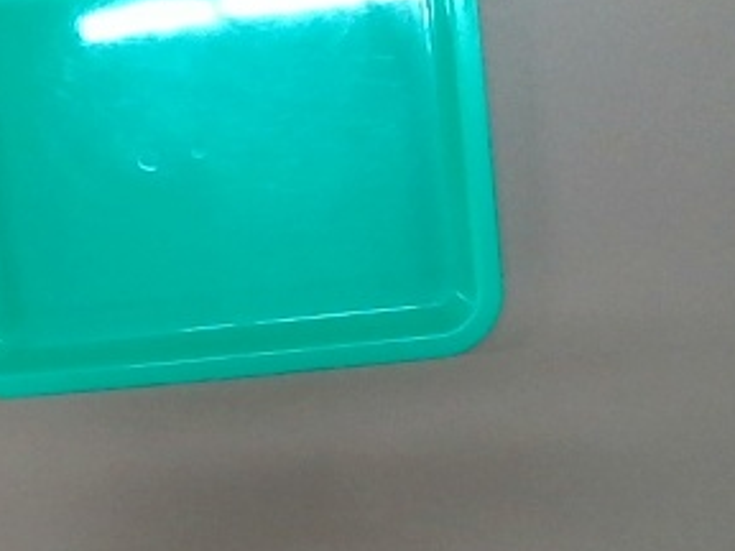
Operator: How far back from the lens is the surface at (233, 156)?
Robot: That's 58.0 centimetres.
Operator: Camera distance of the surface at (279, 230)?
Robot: I'd estimate 58.7 centimetres.
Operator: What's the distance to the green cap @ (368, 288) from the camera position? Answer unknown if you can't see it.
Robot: unknown
